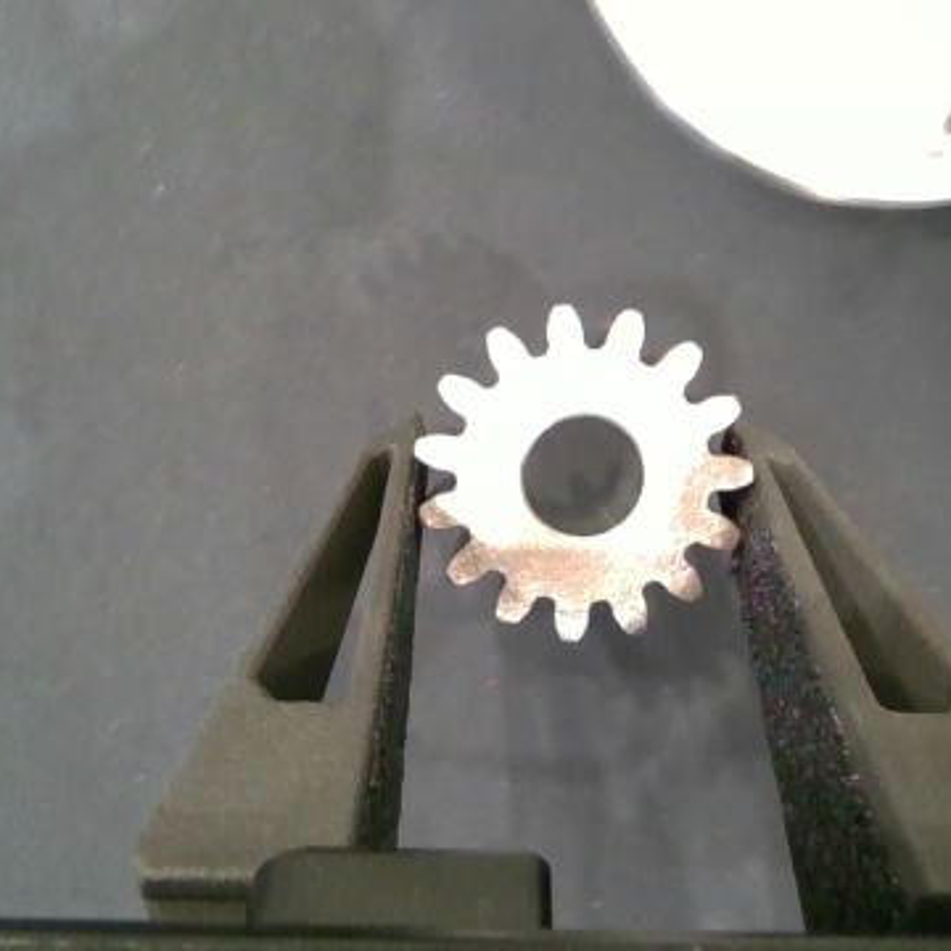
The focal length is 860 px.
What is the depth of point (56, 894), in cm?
18.2
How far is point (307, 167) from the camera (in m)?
0.176
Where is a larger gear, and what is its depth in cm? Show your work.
Position in the image: (579, 381)
Edges: (563, 306), (599, 600)
Size in the image = √((599 - 563)² + (600 - 306)²) = 296 px
Physical size ≈ 3.6 cm
Depth = focal length × physical size / size in the image = 860 × 3.6 / 296 = 10.5 cm
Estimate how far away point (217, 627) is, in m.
0.180
